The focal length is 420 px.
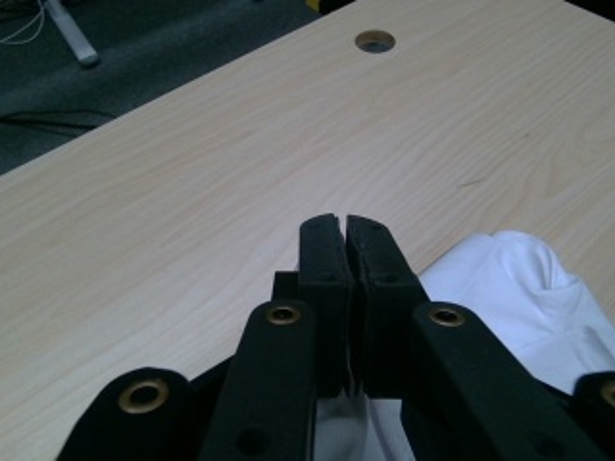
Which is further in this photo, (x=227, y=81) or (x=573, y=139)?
(x=227, y=81)

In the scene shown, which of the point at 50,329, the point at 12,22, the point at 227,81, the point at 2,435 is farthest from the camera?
the point at 12,22

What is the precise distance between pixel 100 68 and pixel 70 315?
4.943ft

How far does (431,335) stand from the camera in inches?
2.62

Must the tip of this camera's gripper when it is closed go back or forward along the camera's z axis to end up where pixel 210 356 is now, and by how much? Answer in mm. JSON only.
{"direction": "forward", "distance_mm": 192}

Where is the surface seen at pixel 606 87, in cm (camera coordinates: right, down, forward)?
(33.0, -15.8, 45.8)

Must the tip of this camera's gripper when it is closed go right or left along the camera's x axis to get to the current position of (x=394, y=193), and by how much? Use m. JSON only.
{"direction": "right", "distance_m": 0.071}

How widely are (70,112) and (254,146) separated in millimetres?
1281

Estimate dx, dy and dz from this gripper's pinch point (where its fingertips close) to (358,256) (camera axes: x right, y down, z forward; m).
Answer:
(0.002, -0.001, -0.021)

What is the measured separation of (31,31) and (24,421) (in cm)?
194.8

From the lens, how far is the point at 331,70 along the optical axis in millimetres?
487

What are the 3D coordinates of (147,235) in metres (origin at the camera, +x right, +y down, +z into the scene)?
(-0.141, 0.004, 0.365)

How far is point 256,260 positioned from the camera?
0.349 metres

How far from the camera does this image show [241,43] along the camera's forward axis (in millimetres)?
1602

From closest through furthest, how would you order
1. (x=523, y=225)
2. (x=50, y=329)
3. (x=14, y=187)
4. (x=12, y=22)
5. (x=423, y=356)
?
(x=423, y=356) < (x=50, y=329) < (x=523, y=225) < (x=14, y=187) < (x=12, y=22)

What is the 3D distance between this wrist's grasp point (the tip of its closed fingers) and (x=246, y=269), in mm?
240

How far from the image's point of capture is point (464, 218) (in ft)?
1.204

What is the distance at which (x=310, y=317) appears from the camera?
0.238 feet

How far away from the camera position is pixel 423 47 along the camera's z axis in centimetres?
50.9

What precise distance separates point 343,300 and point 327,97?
0.413 metres

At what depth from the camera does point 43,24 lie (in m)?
1.721

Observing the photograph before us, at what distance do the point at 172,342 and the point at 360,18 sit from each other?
0.466 m

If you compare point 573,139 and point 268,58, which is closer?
point 573,139

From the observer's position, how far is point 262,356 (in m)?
0.063

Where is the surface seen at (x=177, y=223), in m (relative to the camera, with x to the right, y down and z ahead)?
(-0.116, -0.006, 0.370)

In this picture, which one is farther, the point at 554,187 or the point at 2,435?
the point at 554,187

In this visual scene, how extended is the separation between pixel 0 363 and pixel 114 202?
0.157 m
